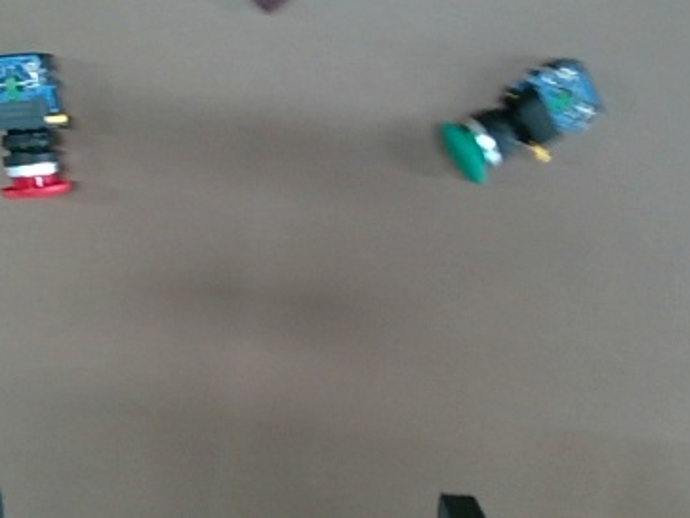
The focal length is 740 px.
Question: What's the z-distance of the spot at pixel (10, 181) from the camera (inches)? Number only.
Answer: 16.5

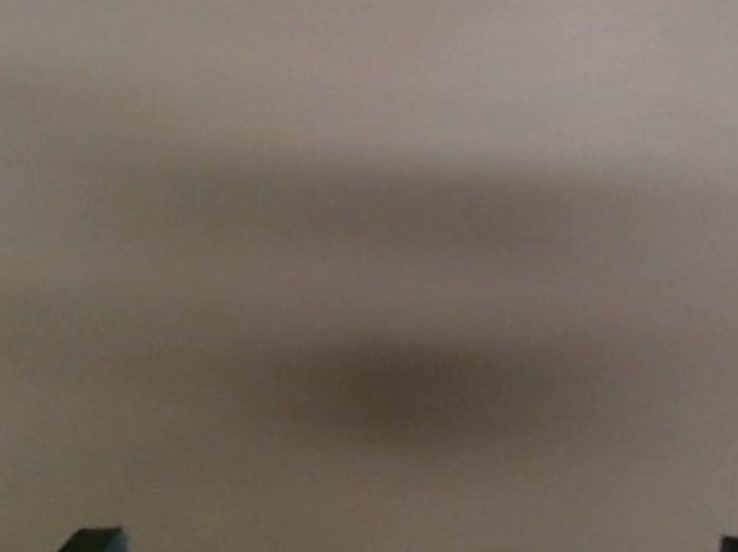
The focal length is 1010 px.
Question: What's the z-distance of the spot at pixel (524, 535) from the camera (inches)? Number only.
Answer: 16.5

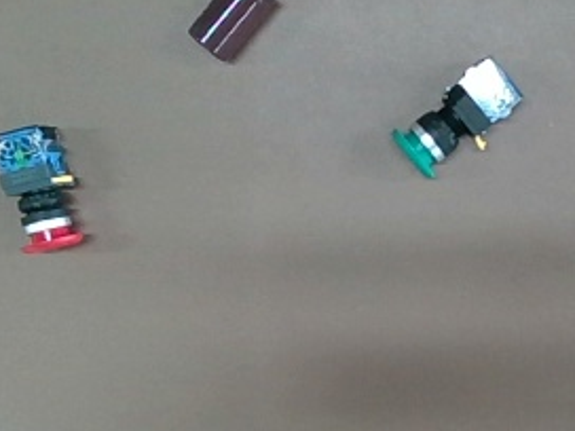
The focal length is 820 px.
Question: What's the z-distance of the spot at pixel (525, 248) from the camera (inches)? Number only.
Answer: 20.4

